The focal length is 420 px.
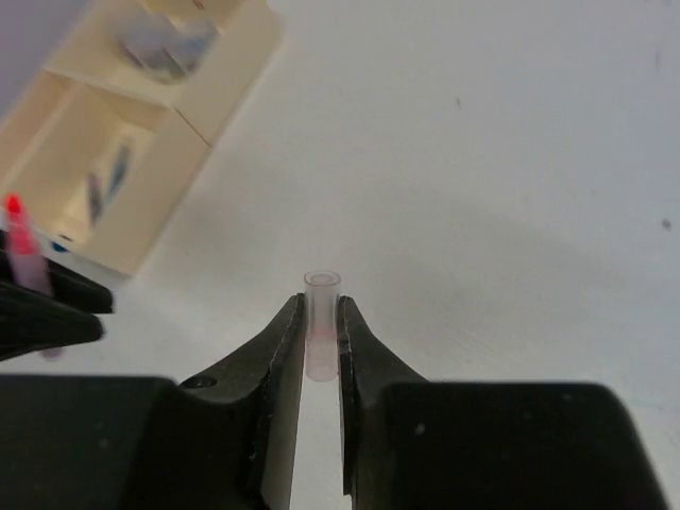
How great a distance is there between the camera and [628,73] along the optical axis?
1.222 feet

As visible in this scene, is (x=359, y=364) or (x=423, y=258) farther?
(x=423, y=258)

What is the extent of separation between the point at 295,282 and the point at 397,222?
10.9 centimetres

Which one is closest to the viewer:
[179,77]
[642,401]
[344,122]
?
[642,401]

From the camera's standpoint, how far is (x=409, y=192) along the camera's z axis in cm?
38.8

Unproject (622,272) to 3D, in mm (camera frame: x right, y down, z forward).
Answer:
(216, 9, 316)

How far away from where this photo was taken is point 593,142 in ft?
1.18

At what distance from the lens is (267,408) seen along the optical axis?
68 mm

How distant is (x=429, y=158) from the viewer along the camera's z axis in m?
0.40

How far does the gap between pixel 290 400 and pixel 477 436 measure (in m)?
0.07

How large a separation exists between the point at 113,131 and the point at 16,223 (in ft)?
1.35

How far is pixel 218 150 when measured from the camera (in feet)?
1.54

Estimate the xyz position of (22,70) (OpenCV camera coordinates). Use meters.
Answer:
(-0.433, -0.260, 0.561)

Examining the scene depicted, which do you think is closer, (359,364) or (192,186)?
(359,364)

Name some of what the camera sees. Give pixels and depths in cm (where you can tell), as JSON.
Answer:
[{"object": "small clear cap", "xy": [322, 285]}, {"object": "tray", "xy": [228, 101], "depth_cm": 46.2}]

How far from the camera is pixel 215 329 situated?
0.39 m

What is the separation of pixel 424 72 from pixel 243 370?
0.43 meters

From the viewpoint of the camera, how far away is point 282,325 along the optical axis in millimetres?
113
